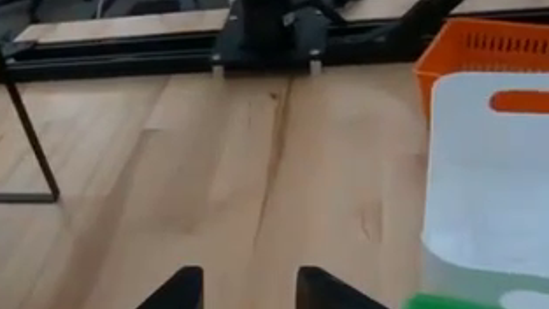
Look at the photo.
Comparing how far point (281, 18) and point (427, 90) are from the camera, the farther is point (281, 18).
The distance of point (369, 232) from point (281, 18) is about 30 cm.
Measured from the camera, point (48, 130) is 59 cm away.
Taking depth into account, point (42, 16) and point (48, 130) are 316 cm apart.
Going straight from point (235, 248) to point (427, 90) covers 21 cm.
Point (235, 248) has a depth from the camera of 42 cm.
